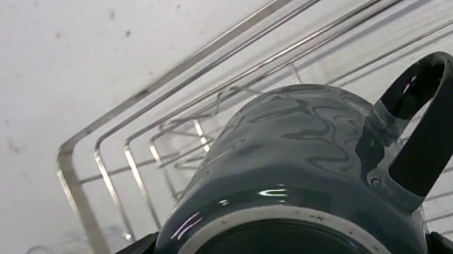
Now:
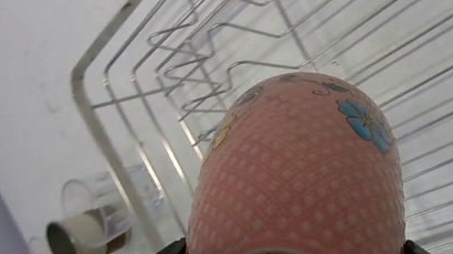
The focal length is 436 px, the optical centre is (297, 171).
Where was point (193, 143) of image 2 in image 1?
hidden
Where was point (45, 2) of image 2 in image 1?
[29, 44]
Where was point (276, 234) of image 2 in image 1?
moved
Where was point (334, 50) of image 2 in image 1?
hidden
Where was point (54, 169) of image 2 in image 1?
[13, 217]
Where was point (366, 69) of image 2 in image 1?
hidden
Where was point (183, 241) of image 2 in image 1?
on the gripper
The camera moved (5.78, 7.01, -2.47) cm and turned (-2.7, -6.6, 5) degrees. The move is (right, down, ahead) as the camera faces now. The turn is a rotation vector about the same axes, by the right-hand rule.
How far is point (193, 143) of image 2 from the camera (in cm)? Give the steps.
Same point in image 1: hidden, so can't triangulate
Estimated depth: about 48.8 cm
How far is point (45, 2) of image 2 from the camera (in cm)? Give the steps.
Same point in image 1: (29, 44)
Lens distortion: small
Corrected for the turn = (29, 44) rotated by (2.7, 6.6, -5) degrees = (81, 51)
Disparity in y = 51 - 2 = 49 px
Pixels from centre = 51 - 171 = -120 px
Depth = (focal length * move down - pixels from centre * move ahead) / disparity = (436 * 7.01 - (-120) * (-2.47)) / 49 = (3056.36 - 296.4) / 49 = 2759.96 / 49 = 56.3 cm
